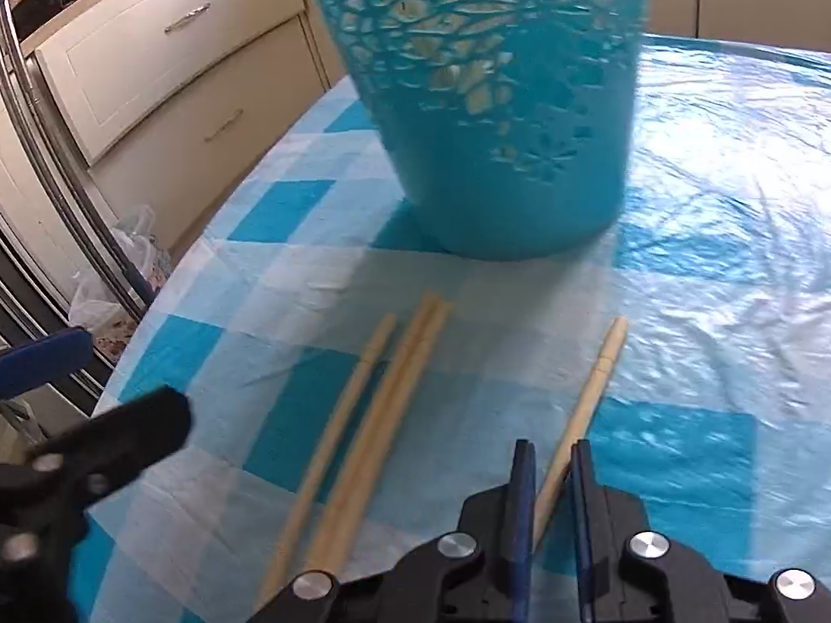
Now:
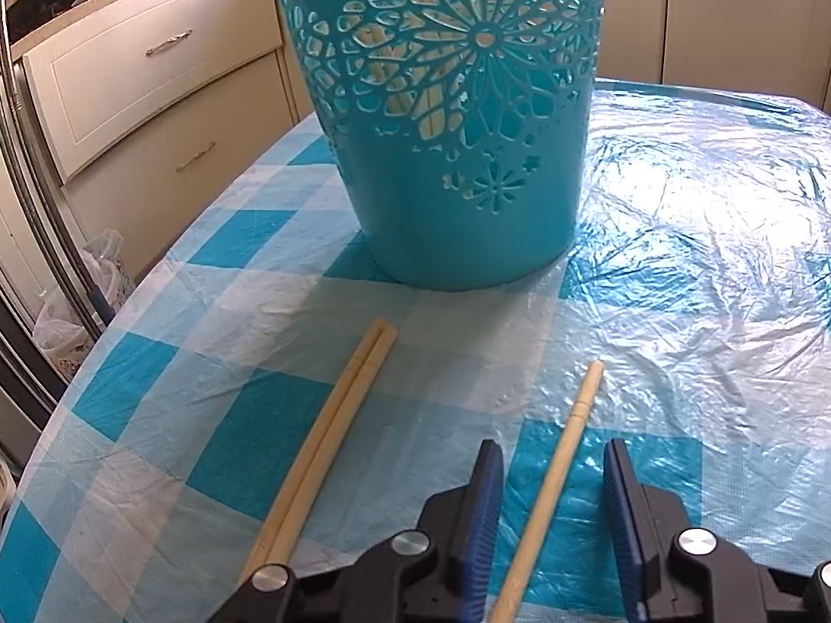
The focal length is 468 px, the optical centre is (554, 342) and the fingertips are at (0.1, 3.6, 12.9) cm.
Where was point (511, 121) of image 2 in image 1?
[561, 92]
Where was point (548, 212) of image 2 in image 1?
[600, 180]
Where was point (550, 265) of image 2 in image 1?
[603, 232]
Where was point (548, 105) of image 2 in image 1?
[598, 75]
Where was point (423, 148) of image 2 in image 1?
[470, 122]
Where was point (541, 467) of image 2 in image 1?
[603, 443]
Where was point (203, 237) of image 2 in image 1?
[240, 212]
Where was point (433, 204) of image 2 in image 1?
[483, 176]
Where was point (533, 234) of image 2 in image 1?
[586, 203]
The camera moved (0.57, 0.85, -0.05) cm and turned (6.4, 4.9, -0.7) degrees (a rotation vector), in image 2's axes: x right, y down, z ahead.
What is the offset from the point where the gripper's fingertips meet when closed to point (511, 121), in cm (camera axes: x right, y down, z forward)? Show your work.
In image 1: (561, 92)
Lens distortion: too large to triangulate
Depth ≈ 13.8 cm
Right of the camera ≈ -1.4 cm
Down from the camera ≈ -7.1 cm
Offset = (right, down, depth) - fingertips = (-1.4, -7.1, 13.8) - (0.1, 3.6, 12.9) = (-1.5, -10.7, 0.9) cm
Between the fingers? no
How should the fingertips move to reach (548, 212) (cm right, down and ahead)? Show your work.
In image 1: (600, 180)
Lens distortion: too large to triangulate
Depth ≈ 17.6 cm
Right of the camera ≈ -0.2 cm
Down from the camera ≈ -5.1 cm
Offset = (right, down, depth) - fingertips = (-0.2, -5.1, 17.6) - (0.1, 3.6, 12.9) = (-0.3, -8.7, 4.7) cm
Between the fingers? no
